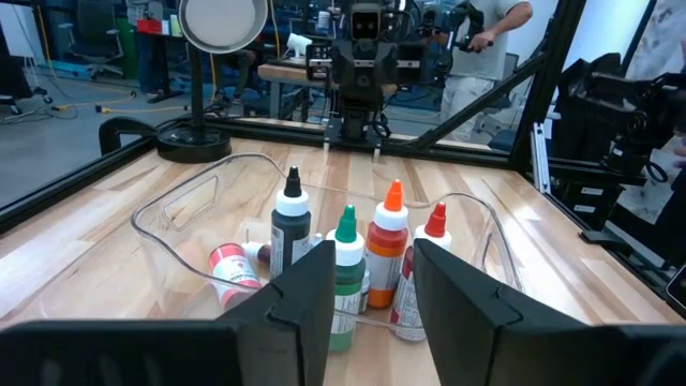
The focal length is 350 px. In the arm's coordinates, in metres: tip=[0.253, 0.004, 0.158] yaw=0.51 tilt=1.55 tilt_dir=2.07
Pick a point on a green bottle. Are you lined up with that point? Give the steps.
Green bottle: at (351, 264)
Spot straight below the gripper: below the picture
Error right in the picture ~ 0.002 m
Error up in the picture ~ 0.118 m
Picture right, in the arm's axes = (cos(yaw), sin(yaw)) = (cos(0.51), sin(0.51)) = (0.873, 0.488)
Picture up, in the arm's axes = (-sin(yaw), cos(yaw)) = (-0.488, 0.873)
Move = error right * picture right + error up * picture up = 0.002 * (0.873, 0.488) + 0.118 * (-0.488, 0.873) = (-0.056, 0.104) m
Target = tip + move = (0.253, 0.004) + (-0.056, 0.104) = (0.197, 0.108) m
Distance to move = sqrt((-0.056)**2 + 0.104**2) = 0.118 m
Lined up (within 0.02 m)? 0.118 >= 0.02, so no
